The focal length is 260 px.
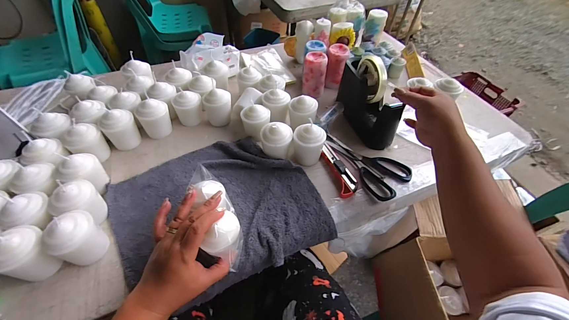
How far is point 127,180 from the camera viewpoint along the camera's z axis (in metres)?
0.447

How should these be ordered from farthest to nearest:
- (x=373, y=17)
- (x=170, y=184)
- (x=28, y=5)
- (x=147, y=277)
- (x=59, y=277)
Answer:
(x=28, y=5) → (x=373, y=17) → (x=170, y=184) → (x=59, y=277) → (x=147, y=277)

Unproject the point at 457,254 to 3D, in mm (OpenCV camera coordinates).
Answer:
(228, 124, 337)

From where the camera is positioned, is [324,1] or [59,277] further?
[324,1]

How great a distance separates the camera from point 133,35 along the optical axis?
196.4cm

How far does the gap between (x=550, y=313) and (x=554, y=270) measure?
0.207 feet

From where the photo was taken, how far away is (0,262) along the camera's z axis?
0.971 feet

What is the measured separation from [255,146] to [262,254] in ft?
0.661

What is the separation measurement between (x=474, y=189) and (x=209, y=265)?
1.180 ft

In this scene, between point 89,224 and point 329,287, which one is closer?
point 89,224

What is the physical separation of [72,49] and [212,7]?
908 mm

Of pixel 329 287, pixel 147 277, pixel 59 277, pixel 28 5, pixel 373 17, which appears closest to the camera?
pixel 147 277

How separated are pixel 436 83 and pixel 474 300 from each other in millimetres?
434

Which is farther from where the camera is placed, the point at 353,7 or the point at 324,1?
the point at 324,1

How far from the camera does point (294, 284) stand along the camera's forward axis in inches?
19.48

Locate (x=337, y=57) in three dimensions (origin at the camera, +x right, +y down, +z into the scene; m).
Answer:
(0.120, -0.234, 0.583)

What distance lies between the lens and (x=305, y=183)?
0.453 metres

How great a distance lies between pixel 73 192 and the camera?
1.173ft

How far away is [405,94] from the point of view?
0.406 meters

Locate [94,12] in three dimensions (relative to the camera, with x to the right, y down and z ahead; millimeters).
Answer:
(-1221, -951, 1645)

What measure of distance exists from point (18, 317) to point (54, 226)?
124 millimetres

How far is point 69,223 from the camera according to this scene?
0.319 meters

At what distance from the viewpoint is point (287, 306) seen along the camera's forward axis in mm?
466
